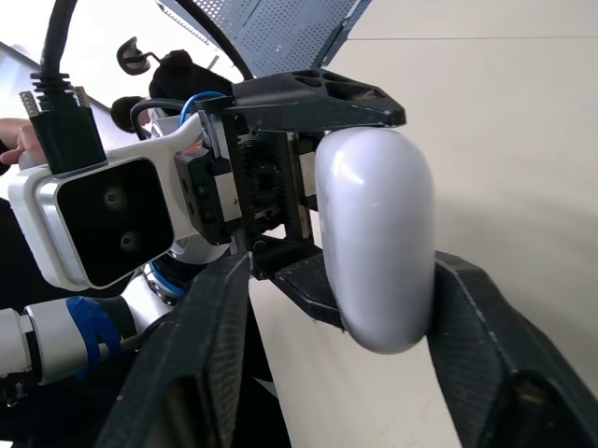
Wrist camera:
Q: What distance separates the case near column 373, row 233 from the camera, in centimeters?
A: ~6.9 cm.
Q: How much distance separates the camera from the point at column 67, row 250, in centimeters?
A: ~12.6 cm.
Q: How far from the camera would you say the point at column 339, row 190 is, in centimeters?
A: ~7.2 cm.
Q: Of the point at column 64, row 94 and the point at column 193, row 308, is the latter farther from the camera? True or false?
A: False.
